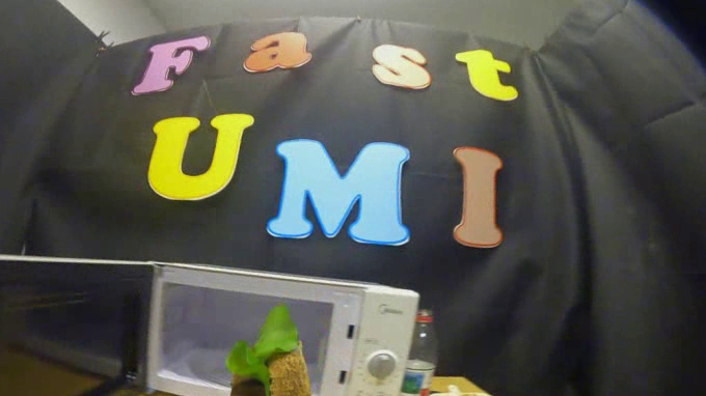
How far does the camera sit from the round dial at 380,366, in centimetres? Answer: I'd estimate 39.5 cm.
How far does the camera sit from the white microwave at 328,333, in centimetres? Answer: I'd estimate 44.1 cm.
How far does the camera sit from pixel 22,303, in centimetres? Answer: I'd estimate 14.0 cm.
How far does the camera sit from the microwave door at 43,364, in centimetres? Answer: I'd estimate 15.3 cm.
